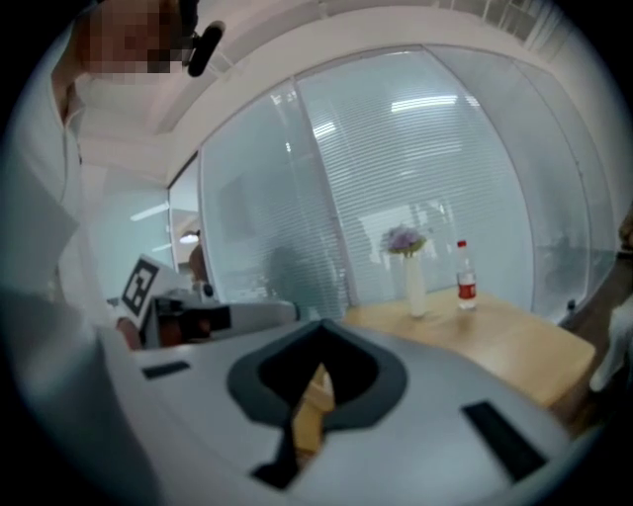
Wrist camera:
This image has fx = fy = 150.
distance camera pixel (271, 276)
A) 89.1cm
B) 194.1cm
A) 89.1cm
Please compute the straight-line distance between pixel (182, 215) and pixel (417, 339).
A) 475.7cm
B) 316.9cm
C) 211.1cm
B) 316.9cm
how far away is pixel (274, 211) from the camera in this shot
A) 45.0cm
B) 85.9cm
B) 85.9cm
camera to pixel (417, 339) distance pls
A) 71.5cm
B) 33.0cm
B) 33.0cm
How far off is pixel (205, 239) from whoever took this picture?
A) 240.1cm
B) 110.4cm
B) 110.4cm
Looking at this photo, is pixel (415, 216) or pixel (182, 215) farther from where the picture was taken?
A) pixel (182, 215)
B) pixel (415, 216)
A) pixel (182, 215)
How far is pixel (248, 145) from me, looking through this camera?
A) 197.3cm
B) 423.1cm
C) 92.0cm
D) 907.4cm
C) 92.0cm
